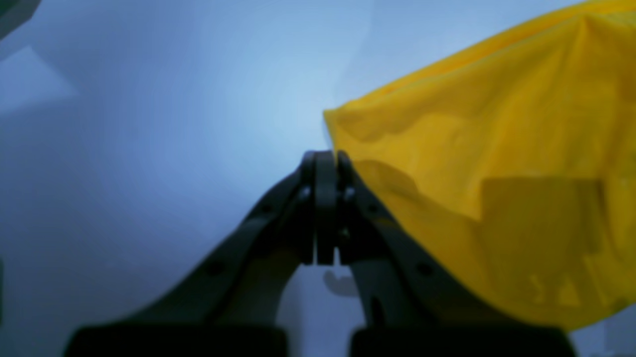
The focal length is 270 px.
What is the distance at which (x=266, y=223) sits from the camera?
0.08 meters

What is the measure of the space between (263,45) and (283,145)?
67mm

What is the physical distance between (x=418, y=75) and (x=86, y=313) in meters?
0.38

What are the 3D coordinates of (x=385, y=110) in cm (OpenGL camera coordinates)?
(3.4, 3.9, -14.7)

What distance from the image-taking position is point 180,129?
20.9 centimetres

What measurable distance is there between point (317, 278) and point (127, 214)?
0.18m

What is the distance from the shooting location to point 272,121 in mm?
183

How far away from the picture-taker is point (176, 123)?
0.688ft

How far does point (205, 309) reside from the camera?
53mm

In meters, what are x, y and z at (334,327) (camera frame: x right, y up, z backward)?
(0.008, -0.103, -0.190)

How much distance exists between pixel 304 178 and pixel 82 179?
264mm

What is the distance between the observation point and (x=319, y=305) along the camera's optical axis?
0.628 feet

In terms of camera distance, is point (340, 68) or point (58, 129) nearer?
point (340, 68)

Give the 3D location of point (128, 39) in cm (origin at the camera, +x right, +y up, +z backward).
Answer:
(-15.5, 11.4, -21.3)

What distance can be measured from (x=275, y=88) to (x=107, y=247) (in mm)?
224

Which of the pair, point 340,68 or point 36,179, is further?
point 36,179

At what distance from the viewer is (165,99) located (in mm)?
210

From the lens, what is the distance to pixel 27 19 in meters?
0.25

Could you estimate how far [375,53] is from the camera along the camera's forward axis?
0.514ft

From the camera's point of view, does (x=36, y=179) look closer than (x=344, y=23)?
No

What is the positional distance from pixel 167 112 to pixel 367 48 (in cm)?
15.9
